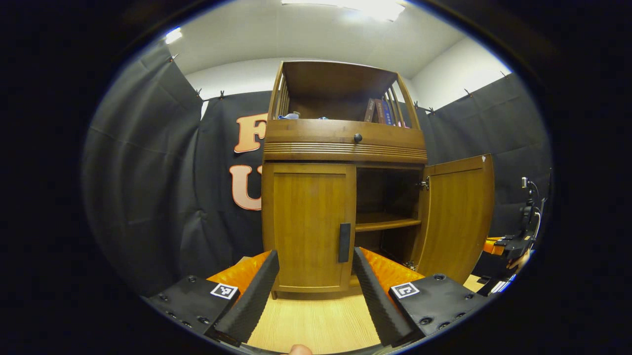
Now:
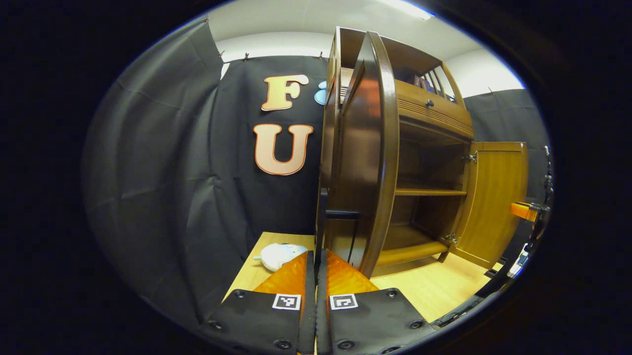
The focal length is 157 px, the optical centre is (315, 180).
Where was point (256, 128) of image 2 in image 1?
[231, 169]
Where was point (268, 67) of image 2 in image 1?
[240, 105]
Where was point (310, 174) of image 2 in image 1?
hidden
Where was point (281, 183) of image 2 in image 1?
[256, 216]
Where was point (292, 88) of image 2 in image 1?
[260, 128]
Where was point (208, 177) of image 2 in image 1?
[195, 210]
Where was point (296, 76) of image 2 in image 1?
[264, 115]
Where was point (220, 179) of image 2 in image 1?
[206, 212]
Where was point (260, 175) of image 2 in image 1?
[238, 210]
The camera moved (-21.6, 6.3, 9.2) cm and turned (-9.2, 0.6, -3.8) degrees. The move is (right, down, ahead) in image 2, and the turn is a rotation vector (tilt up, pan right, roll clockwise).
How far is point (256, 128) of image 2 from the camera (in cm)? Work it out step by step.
Match in image 1: (231, 169)
Lens distortion: too large to triangulate
Depth by eye ≈ 82.9 cm
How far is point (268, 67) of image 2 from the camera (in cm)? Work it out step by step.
Match in image 1: (240, 105)
Lens distortion: too large to triangulate
Depth by eye ≈ 79.8 cm
